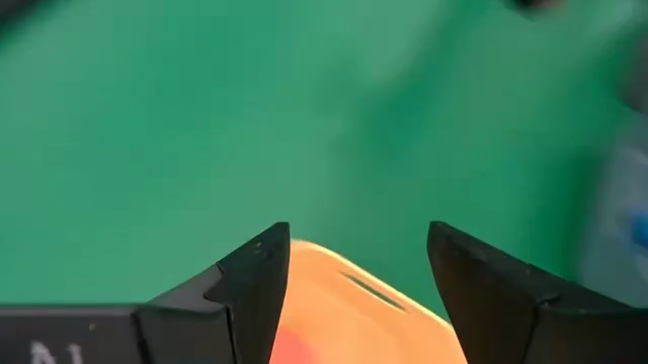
Guess how far the orange tray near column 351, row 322 is from the lens. Tell me briefly.
Maybe 25.5 cm.

For the hand to aim right at the orange tray, up or down according to its camera? Tell me briefly.
Down, as the camera sees it.

